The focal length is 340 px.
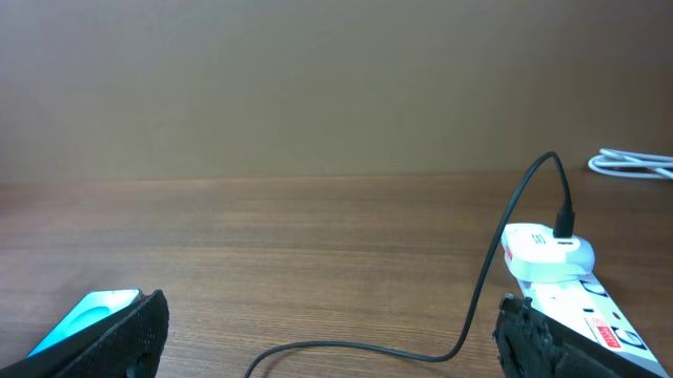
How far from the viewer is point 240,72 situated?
58.3cm

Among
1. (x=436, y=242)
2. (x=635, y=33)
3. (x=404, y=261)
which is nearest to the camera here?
(x=404, y=261)

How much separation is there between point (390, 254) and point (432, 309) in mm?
94

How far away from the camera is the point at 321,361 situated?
0.287 m

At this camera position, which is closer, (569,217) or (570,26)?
(569,217)

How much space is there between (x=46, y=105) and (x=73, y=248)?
359 millimetres

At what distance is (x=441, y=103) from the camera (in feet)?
1.824

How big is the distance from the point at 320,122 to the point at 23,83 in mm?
587

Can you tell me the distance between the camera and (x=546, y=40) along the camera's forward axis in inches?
19.45

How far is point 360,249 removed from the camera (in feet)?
1.392

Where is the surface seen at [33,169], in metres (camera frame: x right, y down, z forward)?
(-0.665, -0.041, 0.748)

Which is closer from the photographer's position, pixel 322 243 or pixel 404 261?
pixel 404 261

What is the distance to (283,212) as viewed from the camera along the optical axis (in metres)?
0.526

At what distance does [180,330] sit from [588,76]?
0.640 meters

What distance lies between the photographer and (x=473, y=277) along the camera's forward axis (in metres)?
0.361

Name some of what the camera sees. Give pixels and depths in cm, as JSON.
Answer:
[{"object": "brown board wall", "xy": [337, 85], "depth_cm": 56.8}]

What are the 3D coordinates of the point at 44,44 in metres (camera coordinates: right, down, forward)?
(-0.524, -0.261, 0.614)

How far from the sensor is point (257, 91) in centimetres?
59.3
